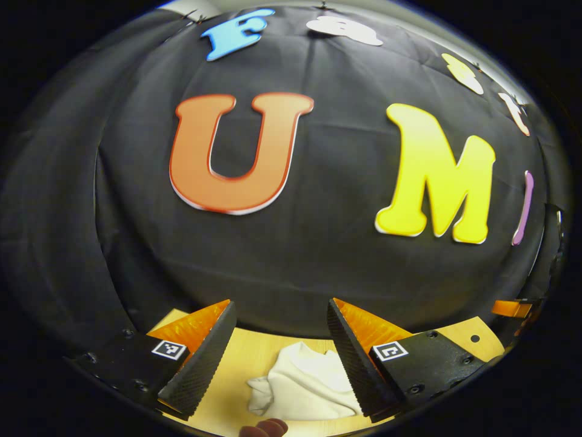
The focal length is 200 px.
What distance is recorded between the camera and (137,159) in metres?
0.309

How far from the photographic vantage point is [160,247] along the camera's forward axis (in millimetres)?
364

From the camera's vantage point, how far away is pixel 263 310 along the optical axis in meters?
0.380

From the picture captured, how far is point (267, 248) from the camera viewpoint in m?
0.349

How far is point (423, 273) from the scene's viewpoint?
33.7 centimetres

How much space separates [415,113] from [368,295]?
441mm

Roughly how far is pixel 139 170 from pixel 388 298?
2.089 feet

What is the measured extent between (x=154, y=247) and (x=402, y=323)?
657 mm

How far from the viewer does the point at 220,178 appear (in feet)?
1.084

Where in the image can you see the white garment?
(304,388)

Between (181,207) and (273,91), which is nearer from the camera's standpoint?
(273,91)

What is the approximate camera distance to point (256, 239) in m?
0.347

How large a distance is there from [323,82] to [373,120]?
0.126m

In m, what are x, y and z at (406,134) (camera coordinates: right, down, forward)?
(0.217, -0.181, 0.285)

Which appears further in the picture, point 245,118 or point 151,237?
point 151,237

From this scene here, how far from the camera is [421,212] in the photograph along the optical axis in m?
0.312

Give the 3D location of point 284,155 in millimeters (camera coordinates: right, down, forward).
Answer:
(-12, -123, 315)
